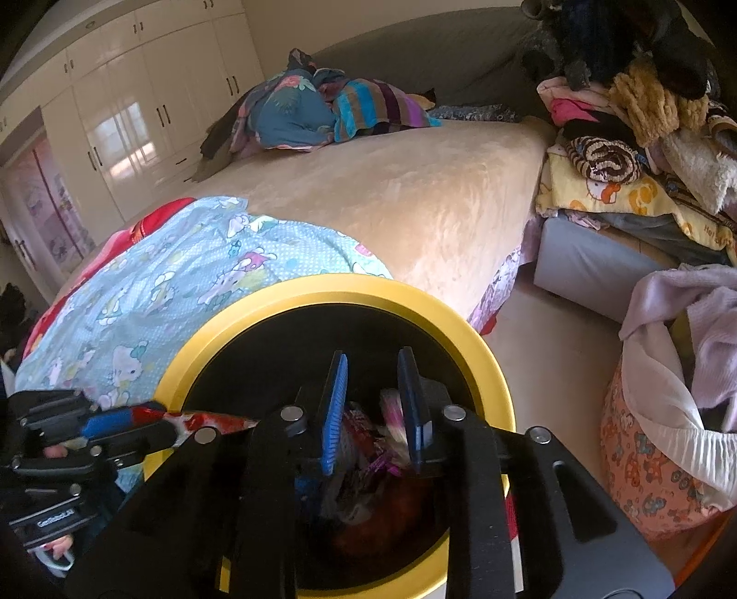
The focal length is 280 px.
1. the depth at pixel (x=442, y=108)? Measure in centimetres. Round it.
Around 111 centimetres.
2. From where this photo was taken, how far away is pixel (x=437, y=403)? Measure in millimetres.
Around 84 millimetres.
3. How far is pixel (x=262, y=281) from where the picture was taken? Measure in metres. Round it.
Around 0.32 metres.
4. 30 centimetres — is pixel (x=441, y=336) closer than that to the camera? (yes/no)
Yes.
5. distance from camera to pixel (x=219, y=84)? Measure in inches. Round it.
Around 79 inches.
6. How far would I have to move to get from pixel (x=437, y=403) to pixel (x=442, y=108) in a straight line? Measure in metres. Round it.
Around 1.42 metres.
